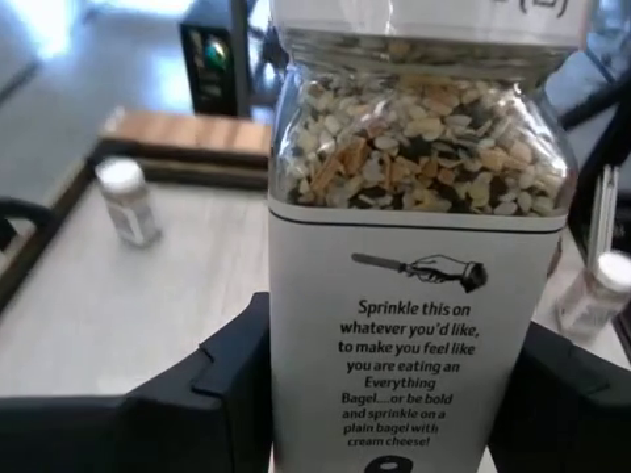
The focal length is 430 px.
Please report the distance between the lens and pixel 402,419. 7.7 centimeters
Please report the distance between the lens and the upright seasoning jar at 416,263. 6.4 centimeters
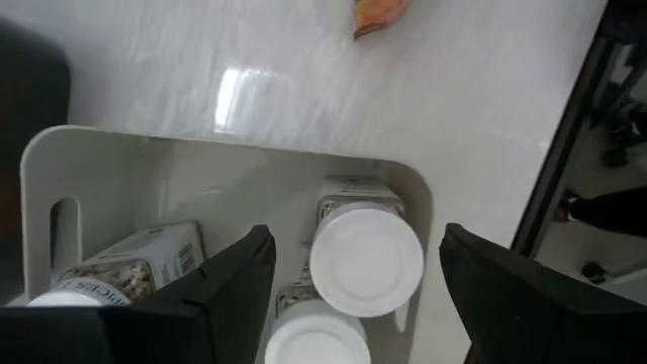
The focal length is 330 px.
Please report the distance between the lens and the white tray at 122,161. 22.2 centimeters
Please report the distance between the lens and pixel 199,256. 22.9 centimeters
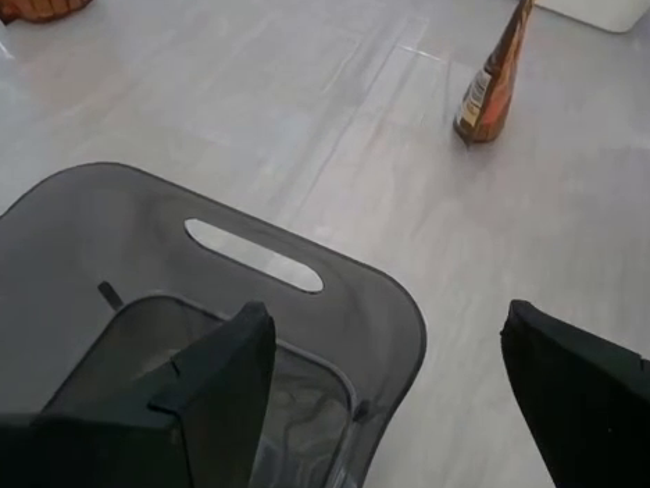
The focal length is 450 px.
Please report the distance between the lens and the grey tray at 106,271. 19.2 centimeters
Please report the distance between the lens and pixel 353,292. 15.8 centimeters
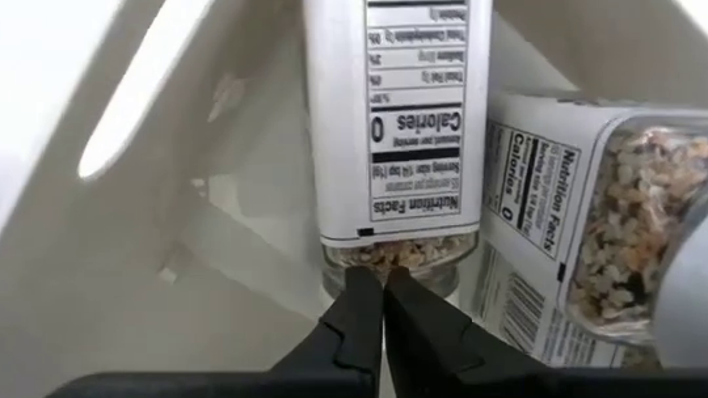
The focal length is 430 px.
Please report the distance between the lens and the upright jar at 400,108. 9.0 centimeters
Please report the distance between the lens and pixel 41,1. 11.5 centimeters
